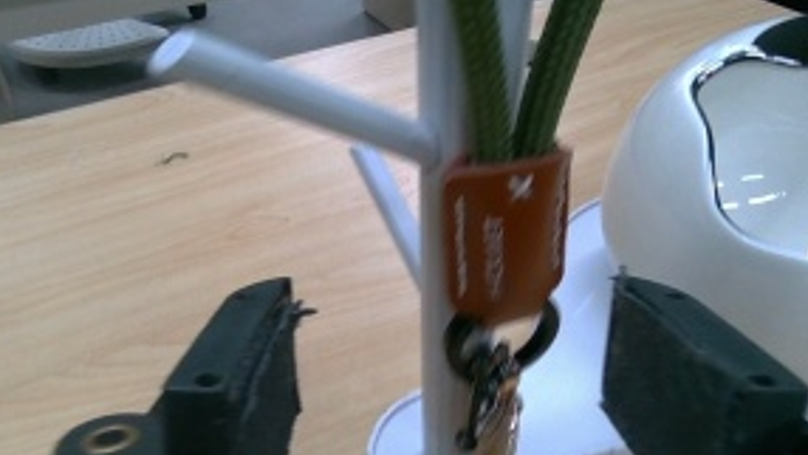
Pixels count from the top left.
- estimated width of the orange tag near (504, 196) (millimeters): 23
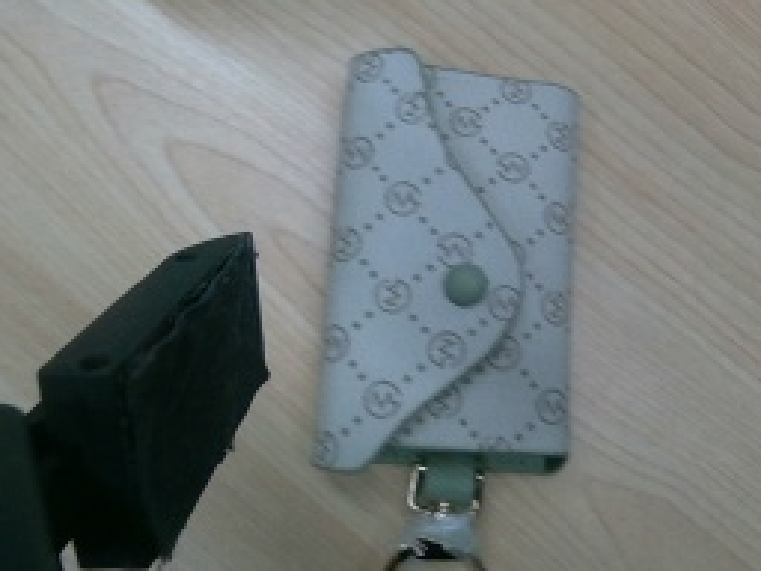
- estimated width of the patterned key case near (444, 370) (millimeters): 61
